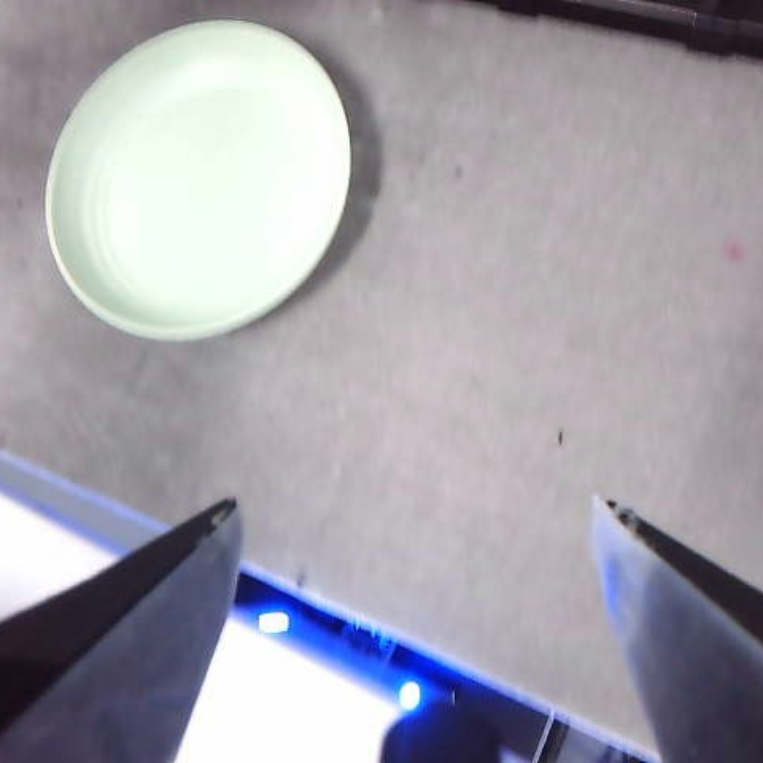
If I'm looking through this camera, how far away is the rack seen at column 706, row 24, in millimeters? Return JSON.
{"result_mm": 384}
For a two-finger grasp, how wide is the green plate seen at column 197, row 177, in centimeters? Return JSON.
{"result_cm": 20.2}
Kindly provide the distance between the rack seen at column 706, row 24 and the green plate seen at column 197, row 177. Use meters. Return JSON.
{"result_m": 0.310}
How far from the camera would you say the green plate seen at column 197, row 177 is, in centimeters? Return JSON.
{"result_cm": 45.8}
